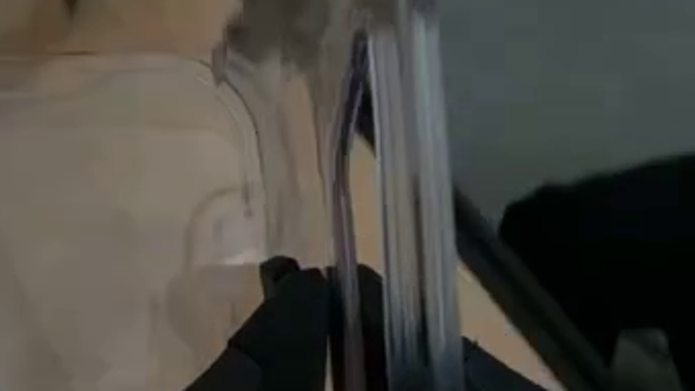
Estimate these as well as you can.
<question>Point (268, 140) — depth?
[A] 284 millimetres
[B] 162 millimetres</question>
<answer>A</answer>
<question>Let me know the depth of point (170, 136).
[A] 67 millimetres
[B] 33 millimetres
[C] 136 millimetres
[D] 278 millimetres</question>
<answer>D</answer>
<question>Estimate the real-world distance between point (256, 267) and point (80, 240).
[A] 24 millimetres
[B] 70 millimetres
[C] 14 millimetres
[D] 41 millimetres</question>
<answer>B</answer>
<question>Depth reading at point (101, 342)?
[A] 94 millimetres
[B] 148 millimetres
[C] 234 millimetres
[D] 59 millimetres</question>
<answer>C</answer>
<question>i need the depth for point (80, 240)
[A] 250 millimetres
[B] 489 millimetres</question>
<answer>A</answer>
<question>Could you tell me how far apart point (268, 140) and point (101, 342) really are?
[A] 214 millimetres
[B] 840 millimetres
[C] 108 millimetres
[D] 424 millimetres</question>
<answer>C</answer>
